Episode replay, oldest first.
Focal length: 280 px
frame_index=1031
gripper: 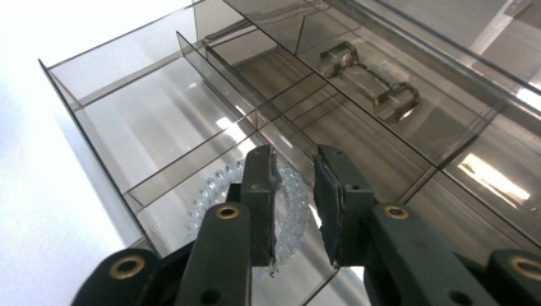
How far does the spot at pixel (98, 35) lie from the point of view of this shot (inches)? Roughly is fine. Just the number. 9
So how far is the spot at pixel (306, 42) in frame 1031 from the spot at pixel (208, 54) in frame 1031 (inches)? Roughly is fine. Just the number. 4
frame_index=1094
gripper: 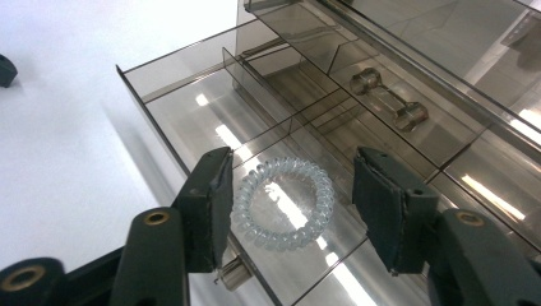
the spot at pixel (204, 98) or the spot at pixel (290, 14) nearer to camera spot at pixel (290, 14)
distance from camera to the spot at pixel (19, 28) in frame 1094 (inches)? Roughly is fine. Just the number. 10
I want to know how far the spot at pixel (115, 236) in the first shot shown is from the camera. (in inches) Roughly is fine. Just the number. 6
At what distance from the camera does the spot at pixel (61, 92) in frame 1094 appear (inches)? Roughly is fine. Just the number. 8
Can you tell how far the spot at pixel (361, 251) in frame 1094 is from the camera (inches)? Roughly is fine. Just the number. 7
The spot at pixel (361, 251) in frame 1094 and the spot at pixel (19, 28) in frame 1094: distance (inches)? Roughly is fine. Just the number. 13
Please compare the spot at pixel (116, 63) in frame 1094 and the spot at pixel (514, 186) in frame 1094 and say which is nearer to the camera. spot at pixel (514, 186) in frame 1094
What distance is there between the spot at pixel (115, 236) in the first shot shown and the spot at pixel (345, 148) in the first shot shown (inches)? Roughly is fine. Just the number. 6
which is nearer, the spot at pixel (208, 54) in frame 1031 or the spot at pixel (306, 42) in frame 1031 spot at pixel (306, 42) in frame 1031
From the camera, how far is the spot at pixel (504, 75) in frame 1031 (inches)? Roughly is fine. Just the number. 3
